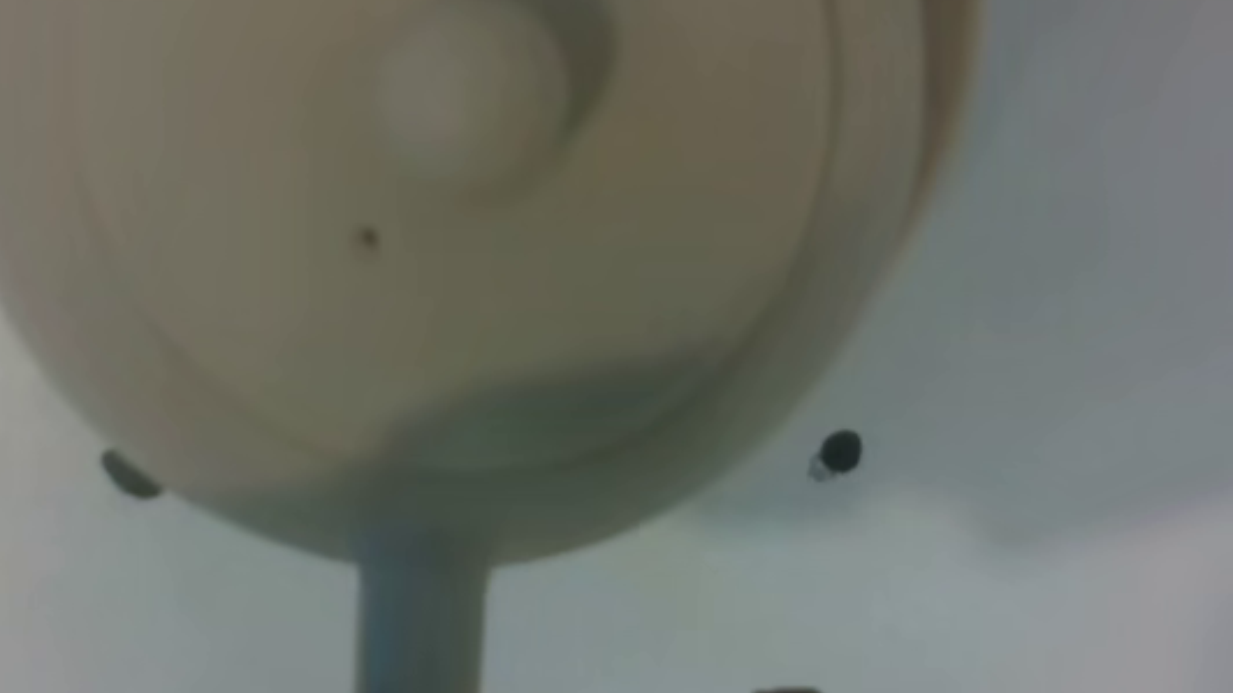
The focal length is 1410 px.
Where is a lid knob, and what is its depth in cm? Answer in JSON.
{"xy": [473, 73], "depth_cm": 16.1}
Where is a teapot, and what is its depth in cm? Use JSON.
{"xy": [446, 154], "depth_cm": 16.4}
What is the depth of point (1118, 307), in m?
0.184
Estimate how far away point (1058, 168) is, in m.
0.178
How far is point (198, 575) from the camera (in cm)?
19.1
